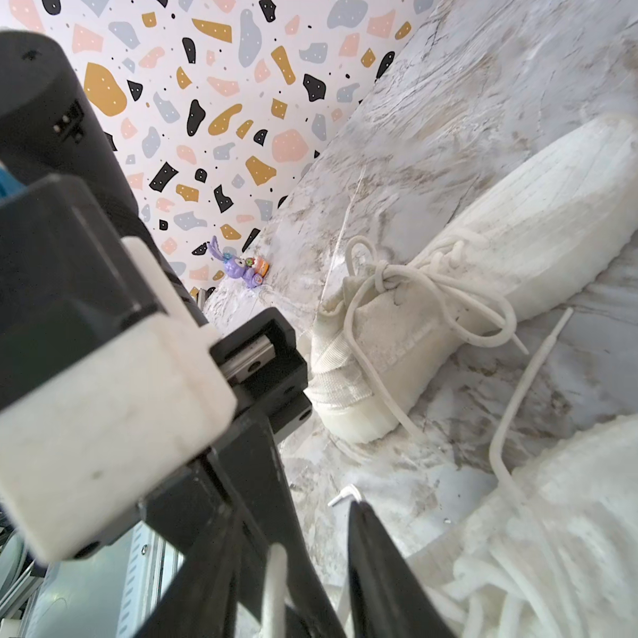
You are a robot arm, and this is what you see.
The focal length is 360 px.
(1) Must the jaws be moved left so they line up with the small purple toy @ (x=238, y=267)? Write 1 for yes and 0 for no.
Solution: 1
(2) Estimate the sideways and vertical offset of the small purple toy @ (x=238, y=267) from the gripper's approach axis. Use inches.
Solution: 3.3 inches to the left, 3.2 inches down.
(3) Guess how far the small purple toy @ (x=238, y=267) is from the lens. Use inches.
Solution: 20.1 inches.
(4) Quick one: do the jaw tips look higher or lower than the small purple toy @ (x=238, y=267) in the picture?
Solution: Lower.
